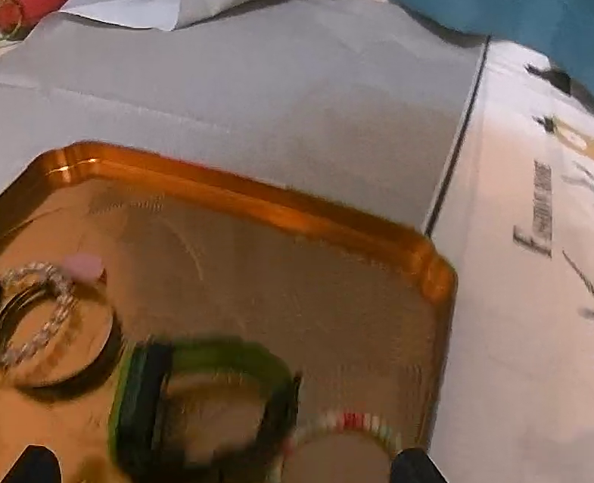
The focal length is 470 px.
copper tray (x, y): x=373, y=229
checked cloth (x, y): not in this picture
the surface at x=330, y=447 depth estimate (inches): 6.6
